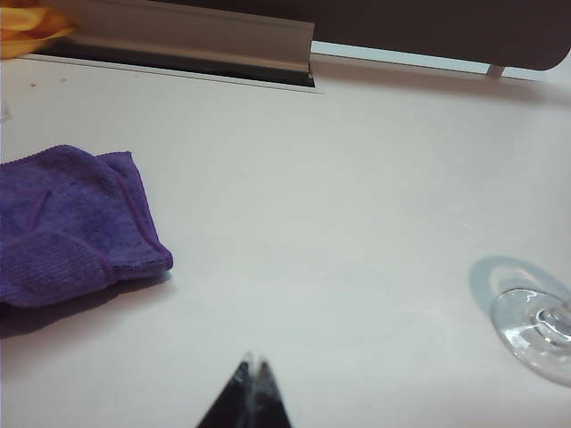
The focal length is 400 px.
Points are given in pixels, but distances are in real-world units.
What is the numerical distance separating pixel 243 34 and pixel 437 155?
1.059 feet

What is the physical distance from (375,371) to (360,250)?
0.323 ft

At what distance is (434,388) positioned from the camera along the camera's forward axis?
227mm

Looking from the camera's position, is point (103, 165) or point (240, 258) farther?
point (103, 165)

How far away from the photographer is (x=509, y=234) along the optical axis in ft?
1.141

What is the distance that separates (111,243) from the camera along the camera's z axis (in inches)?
10.27

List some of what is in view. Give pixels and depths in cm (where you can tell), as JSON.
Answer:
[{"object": "folded purple cloth", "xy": [68, 224], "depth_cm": 26.9}, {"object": "glass", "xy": [535, 333]}]

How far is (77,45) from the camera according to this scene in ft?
1.751

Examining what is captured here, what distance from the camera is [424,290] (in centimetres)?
28.3

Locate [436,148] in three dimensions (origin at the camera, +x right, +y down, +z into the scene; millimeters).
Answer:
(160, -74, 452)

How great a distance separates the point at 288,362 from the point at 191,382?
0.053 m

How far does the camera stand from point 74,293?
0.223m

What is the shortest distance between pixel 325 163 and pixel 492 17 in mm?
415

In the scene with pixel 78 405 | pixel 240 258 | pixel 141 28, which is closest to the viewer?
pixel 78 405

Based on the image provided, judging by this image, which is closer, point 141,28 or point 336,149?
point 336,149

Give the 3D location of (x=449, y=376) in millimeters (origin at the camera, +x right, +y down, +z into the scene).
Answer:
(89, 93, 234)

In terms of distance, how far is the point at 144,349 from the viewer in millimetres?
221

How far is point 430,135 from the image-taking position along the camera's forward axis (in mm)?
474
